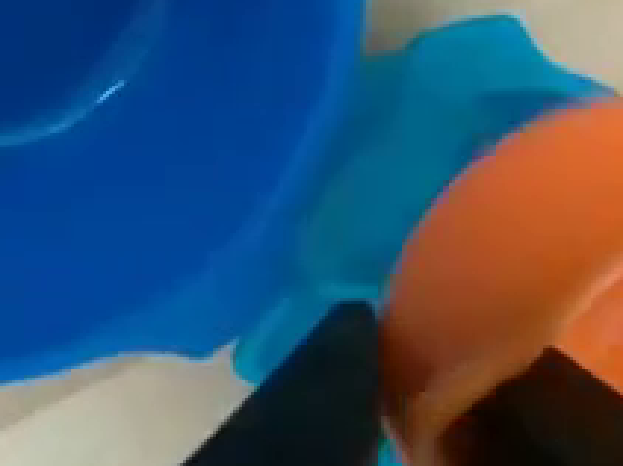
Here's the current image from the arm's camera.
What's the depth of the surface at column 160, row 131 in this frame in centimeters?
12.2 centimeters
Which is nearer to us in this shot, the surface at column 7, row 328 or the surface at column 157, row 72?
the surface at column 7, row 328
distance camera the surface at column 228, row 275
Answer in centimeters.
10.5 centimeters
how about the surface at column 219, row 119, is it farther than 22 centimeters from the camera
no
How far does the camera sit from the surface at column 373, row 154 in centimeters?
11.9 centimeters
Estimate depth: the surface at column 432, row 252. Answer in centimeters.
9.3 centimeters
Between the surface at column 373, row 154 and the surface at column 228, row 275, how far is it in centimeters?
2.6 centimeters
